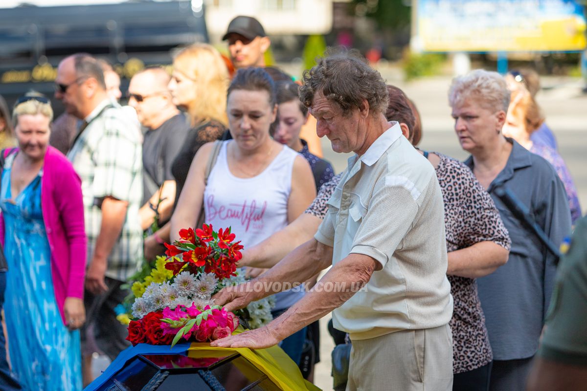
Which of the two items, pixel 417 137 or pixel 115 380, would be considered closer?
pixel 115 380

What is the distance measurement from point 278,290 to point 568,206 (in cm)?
208

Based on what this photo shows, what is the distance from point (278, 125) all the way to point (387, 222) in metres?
4.50

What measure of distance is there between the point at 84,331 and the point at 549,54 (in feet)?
200

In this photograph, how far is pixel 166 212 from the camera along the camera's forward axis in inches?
364

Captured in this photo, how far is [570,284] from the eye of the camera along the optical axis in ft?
9.29

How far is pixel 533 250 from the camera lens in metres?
6.93

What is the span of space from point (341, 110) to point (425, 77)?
63843 millimetres

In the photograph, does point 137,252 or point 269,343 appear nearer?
point 269,343

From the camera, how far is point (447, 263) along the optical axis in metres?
5.40

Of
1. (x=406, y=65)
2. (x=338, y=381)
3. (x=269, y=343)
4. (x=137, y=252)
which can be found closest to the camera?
(x=269, y=343)

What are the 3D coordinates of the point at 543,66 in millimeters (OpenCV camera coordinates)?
(12014, -6189, 71250)

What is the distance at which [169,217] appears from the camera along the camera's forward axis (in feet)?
30.0

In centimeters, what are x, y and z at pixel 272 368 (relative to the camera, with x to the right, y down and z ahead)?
(-7, 58, 497)

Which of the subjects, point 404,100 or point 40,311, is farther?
point 40,311

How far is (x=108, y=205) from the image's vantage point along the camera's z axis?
941 centimetres

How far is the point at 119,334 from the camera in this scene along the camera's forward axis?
9.63 metres

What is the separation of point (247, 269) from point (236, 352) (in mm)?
1701

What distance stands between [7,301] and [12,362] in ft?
1.15

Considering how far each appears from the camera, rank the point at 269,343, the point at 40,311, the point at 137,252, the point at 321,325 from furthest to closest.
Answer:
1. the point at 321,325
2. the point at 137,252
3. the point at 40,311
4. the point at 269,343

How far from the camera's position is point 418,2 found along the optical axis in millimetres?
65500

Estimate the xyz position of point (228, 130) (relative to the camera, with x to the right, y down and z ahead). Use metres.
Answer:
(-0.37, -0.37, 8.44)

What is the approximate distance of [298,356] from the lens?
736 cm
